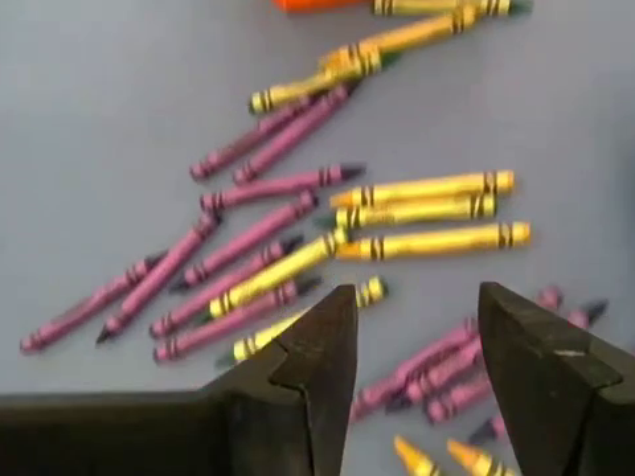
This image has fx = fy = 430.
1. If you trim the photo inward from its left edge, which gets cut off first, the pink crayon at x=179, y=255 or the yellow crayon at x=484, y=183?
the pink crayon
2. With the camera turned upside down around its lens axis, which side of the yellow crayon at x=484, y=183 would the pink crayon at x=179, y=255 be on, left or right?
right
